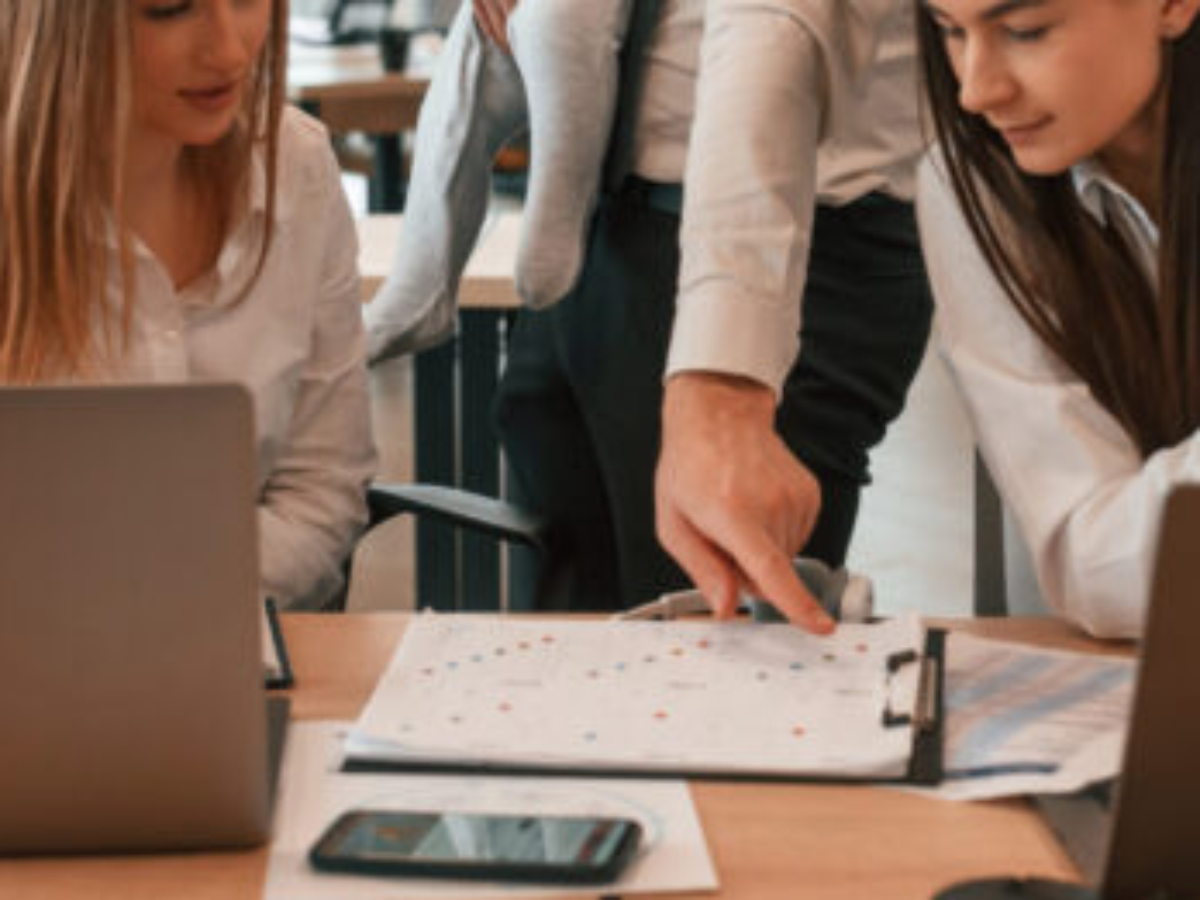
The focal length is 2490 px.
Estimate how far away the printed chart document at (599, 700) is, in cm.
142.8
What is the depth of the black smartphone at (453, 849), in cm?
122.4
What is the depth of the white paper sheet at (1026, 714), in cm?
144.0
